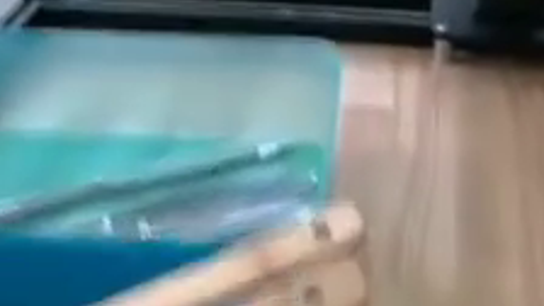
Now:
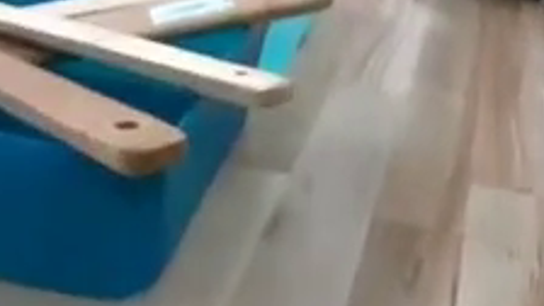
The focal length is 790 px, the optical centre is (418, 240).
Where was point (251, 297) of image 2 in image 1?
out of view
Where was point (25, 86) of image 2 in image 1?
out of view
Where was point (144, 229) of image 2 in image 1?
out of view
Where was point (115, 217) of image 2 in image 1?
out of view
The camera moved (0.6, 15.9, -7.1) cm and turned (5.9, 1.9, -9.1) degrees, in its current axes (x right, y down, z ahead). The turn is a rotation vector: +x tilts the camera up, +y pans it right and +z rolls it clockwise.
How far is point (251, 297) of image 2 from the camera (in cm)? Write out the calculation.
In image 1: out of view, so can't triangulate
Depth ≈ 33.1 cm
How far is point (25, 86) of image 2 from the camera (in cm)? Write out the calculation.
In image 1: out of view, so can't triangulate
Depth ≈ 29.4 cm
